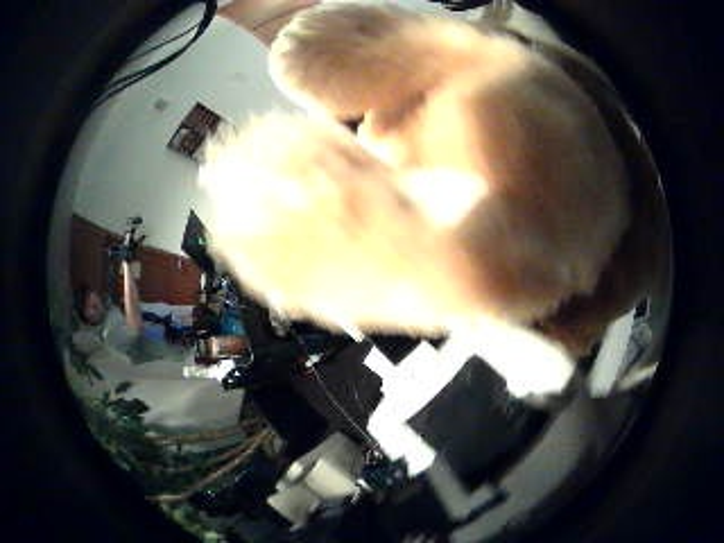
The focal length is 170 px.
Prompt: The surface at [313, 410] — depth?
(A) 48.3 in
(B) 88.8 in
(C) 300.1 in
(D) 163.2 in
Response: (A) 48.3 in

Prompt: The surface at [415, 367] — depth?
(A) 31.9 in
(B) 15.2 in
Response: (B) 15.2 in

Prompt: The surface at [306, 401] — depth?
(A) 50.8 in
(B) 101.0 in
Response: (A) 50.8 in

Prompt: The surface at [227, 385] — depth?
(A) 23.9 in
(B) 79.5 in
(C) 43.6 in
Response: (A) 23.9 in

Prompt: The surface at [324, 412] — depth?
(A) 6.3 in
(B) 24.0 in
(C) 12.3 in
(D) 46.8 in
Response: (D) 46.8 in

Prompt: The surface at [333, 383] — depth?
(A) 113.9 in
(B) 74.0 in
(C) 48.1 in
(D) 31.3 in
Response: (C) 48.1 in

